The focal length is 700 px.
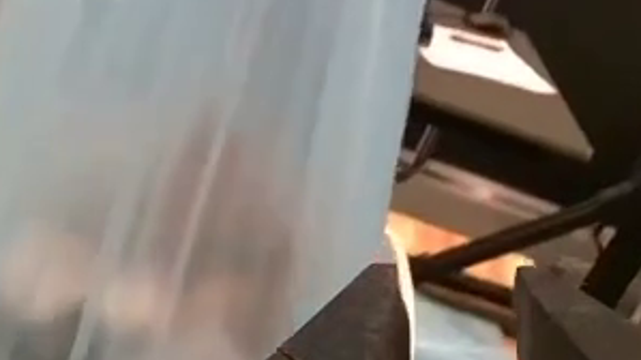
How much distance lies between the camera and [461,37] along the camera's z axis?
1368mm

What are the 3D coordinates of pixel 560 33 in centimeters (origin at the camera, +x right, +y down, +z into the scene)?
(86.4, -52.9, 241.5)

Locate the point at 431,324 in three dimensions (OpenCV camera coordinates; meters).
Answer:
(0.120, 0.154, 0.731)

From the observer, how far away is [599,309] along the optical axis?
0.278 ft

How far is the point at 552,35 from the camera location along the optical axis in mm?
2424

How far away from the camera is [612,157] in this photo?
261.0cm

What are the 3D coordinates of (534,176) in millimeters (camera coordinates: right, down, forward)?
(353, -5, 1110)

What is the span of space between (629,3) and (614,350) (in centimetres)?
257.2

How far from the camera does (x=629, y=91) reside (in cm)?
247.7

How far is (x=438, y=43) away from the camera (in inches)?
50.22

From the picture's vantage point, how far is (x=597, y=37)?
94.66 inches

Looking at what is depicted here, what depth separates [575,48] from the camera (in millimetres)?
2433

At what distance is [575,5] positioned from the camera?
2362 mm
